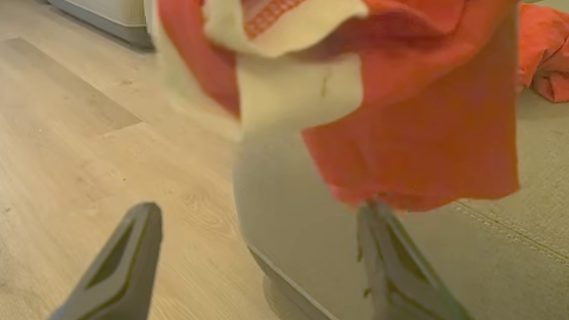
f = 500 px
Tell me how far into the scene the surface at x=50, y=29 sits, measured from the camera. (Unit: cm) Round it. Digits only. 224
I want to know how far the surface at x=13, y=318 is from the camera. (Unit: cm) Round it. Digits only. 76
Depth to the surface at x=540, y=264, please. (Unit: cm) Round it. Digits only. 38
